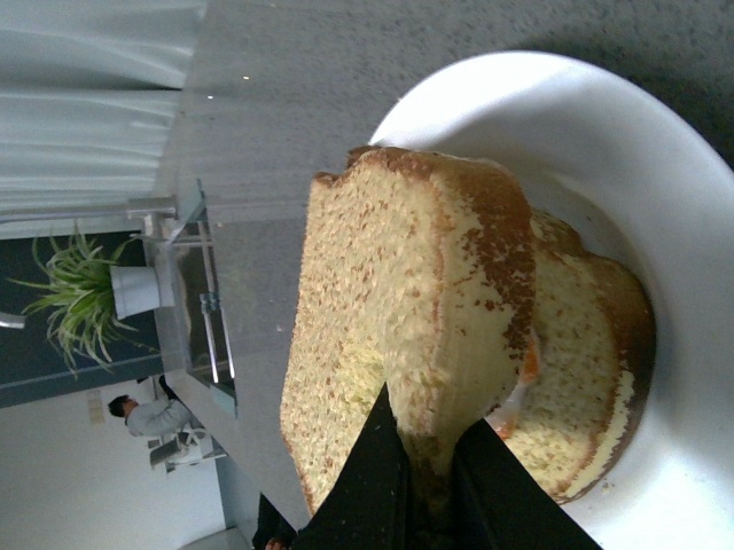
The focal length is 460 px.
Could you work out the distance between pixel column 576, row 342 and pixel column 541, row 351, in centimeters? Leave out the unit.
0.9
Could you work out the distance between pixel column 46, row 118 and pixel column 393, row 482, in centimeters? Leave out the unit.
88.9
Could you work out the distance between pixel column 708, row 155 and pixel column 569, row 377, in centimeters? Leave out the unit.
6.1
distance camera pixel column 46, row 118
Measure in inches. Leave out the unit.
28.6
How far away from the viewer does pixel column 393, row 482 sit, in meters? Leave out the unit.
0.067
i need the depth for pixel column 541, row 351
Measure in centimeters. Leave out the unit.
12.3
